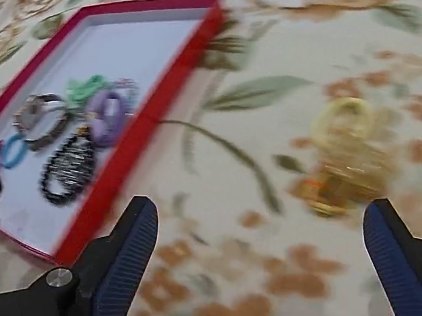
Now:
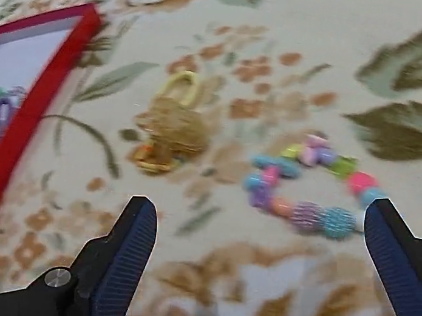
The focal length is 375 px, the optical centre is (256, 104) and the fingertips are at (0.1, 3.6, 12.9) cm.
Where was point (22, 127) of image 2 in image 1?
[139, 130]
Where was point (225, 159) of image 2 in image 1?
[411, 208]
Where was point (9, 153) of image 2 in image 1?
[122, 159]
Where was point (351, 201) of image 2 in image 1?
out of view
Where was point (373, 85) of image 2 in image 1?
out of view
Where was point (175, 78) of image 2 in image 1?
[340, 104]
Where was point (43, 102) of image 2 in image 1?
[162, 103]
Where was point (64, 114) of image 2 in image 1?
[193, 123]
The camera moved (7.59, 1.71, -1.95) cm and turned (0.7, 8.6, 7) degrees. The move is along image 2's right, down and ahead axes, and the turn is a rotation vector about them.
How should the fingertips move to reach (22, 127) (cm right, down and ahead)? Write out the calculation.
Match in image 1: (139, 130)
Lens distortion: too large to triangulate
Estimated depth ~ 27.2 cm
Right of the camera ~ -19.8 cm
Down from the camera ~ 1.9 cm
Offset = (right, down, depth) - fingertips = (-19.8, 1.9, 27.2) - (0.1, 3.6, 12.9) = (-19.9, -1.7, 14.3) cm
Would closing now pinch that exact spot? no
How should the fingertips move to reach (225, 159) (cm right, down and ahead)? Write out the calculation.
Match in image 1: (411, 208)
Lens distortion: too large to triangulate
Estimated depth ~ 20.4 cm
Right of the camera = (x - centre x) * depth / focal length = (225 - 256) * 20.4 / 375 = -1.7 cm
Down from the camera = (y - centre y) * depth / focal length = (159 - 104) * 20.4 / 375 = 3.0 cm
Offset = (right, down, depth) - fingertips = (-1.7, 3.0, 20.4) - (0.1, 3.6, 12.9) = (-1.8, -0.6, 7.5) cm
Would closing now pinch that exact spot? no
